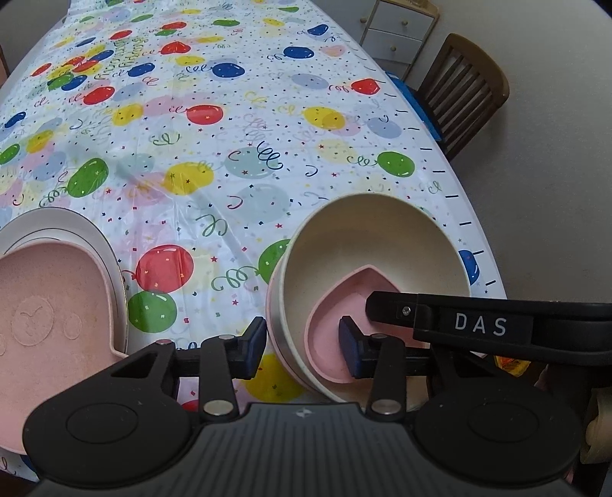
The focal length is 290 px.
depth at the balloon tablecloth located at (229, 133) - 28.1 cm
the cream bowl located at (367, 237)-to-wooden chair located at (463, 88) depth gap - 62.2 cm
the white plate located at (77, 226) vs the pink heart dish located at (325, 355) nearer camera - The pink heart dish
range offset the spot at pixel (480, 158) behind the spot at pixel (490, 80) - 22.5 cm
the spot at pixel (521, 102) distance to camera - 62.1 cm
